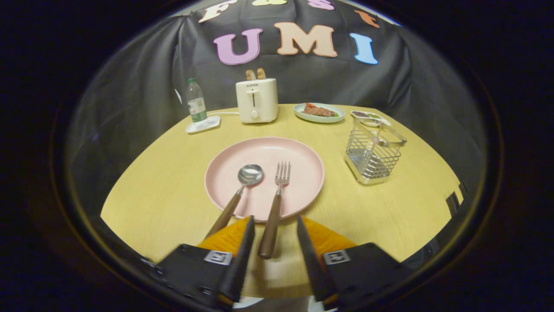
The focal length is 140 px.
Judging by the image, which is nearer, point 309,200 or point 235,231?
point 235,231

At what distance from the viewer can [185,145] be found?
381 millimetres

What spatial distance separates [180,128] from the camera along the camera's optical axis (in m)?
0.522

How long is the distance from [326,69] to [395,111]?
0.605 metres

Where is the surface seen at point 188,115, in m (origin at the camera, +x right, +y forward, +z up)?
(-0.648, 0.792, 0.376)

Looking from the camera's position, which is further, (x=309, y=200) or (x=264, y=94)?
(x=264, y=94)

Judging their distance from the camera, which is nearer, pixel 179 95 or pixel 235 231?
pixel 235 231

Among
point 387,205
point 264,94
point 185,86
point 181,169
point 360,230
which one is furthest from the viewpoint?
point 185,86

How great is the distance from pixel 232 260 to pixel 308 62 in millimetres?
896

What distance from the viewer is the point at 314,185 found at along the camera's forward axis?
22.0 cm

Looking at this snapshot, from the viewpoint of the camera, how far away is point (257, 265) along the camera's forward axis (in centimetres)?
12.4

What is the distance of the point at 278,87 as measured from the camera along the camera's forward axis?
0.707 metres

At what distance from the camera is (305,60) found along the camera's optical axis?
0.578 metres

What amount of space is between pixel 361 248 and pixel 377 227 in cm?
13.6

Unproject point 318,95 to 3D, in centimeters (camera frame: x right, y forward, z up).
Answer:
(22.6, 72.8, 44.5)

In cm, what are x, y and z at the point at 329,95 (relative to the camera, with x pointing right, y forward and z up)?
(29.2, 72.0, 45.0)

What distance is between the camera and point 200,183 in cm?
24.6

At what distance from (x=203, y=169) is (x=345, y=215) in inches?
11.66

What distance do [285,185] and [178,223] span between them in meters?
0.202

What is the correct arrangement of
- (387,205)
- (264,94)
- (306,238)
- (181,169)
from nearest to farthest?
(306,238)
(387,205)
(181,169)
(264,94)

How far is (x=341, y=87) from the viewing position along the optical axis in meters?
0.675

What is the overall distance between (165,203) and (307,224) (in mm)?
259

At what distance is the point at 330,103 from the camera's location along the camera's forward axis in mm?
754
